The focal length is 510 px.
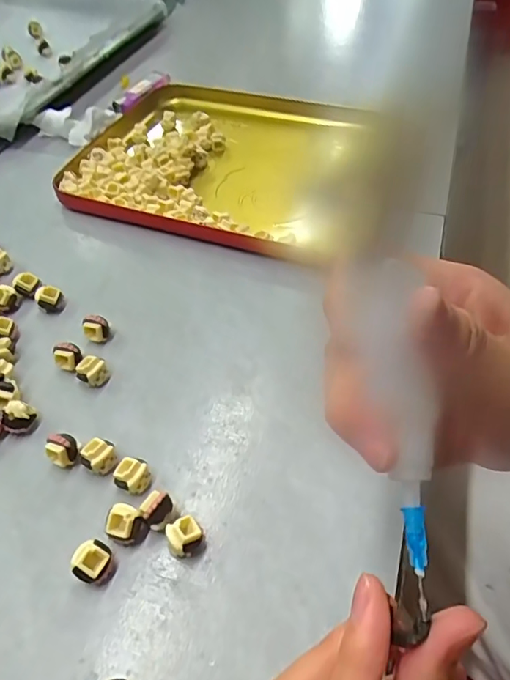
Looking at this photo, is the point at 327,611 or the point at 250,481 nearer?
the point at 327,611

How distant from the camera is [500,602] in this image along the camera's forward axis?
1.335ft

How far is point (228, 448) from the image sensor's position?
0.268 m

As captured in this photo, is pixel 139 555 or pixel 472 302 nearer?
pixel 472 302

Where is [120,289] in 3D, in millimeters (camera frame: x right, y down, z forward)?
(-91, -34, 347)

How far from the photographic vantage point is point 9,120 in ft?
1.517

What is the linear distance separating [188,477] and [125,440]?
1.61 inches

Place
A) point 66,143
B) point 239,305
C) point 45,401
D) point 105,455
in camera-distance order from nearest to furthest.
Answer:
point 105,455
point 45,401
point 239,305
point 66,143

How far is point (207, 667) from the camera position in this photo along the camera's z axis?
0.204 m

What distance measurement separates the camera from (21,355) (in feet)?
1.015

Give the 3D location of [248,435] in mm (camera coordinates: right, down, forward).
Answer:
(-4, 51, 272)

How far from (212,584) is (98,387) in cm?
12.7

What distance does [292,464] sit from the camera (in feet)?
0.848

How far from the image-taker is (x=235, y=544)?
0.235 m

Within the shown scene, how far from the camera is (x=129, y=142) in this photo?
1.544 feet

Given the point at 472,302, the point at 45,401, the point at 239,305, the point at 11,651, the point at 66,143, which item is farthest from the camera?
the point at 66,143

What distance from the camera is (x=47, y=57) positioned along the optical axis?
0.612 meters

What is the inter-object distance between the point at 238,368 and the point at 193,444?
56 mm

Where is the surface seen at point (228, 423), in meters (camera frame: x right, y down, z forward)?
(-0.014, 0.045, 0.277)

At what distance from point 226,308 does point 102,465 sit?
0.129 meters

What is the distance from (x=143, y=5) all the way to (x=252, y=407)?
24.65 inches

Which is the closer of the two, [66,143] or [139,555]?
[139,555]
